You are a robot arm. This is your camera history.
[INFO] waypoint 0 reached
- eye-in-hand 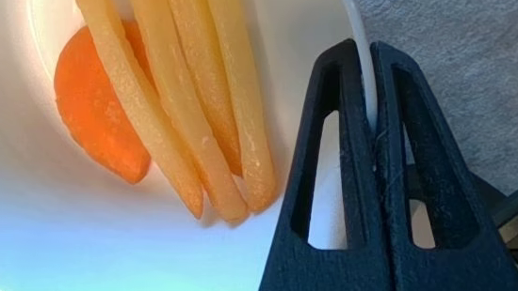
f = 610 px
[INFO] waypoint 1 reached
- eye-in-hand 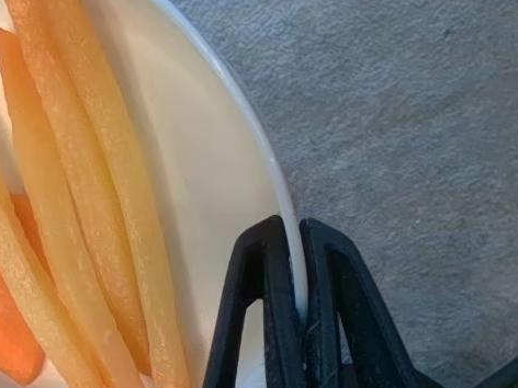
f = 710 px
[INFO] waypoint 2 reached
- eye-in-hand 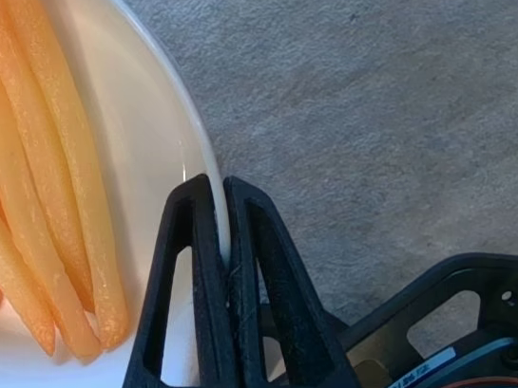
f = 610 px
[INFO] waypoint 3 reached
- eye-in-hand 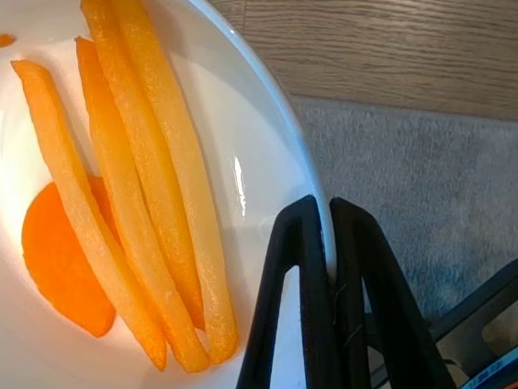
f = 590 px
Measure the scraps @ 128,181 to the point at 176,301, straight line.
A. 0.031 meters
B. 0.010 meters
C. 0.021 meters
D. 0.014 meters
A
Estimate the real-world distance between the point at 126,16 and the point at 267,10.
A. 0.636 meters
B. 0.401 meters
A
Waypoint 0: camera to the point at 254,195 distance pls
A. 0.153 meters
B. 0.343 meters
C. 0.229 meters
A
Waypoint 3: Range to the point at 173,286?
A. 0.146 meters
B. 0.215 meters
A
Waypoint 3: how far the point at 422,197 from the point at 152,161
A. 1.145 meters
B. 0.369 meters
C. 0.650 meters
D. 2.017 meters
C
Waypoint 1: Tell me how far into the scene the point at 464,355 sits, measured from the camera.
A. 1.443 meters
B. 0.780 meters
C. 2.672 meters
B
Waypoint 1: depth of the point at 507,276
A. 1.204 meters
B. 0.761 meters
B
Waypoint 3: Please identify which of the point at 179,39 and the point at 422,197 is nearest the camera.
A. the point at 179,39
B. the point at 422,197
A
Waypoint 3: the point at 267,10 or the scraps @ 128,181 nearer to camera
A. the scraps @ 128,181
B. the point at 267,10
A
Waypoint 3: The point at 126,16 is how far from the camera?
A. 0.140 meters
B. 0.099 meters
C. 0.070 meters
A
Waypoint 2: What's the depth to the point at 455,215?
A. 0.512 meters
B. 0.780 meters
B
